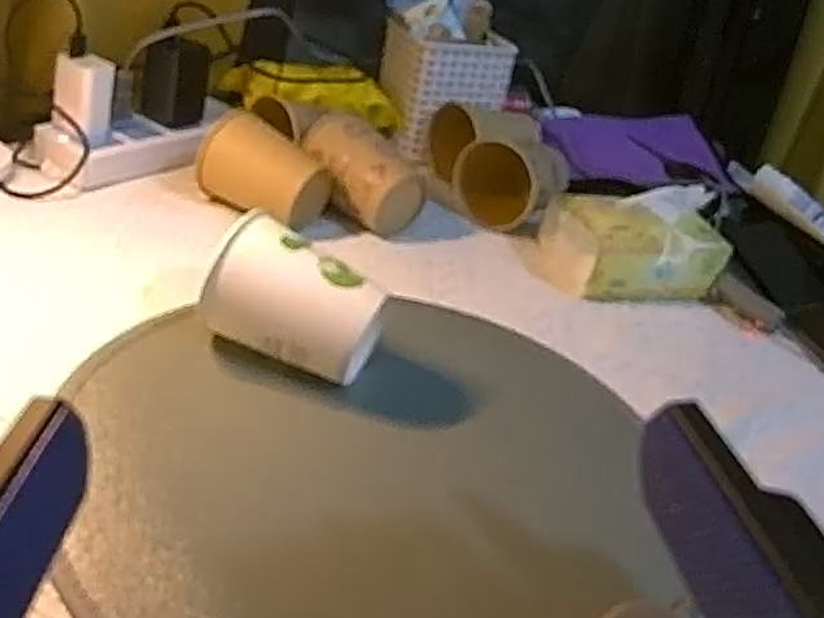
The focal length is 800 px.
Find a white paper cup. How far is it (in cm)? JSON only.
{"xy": [296, 310], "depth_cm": 41.1}
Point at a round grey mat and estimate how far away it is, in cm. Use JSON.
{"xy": [363, 558], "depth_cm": 31.4}
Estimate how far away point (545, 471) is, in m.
0.387
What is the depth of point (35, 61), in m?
0.599
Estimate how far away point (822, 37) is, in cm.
115.1
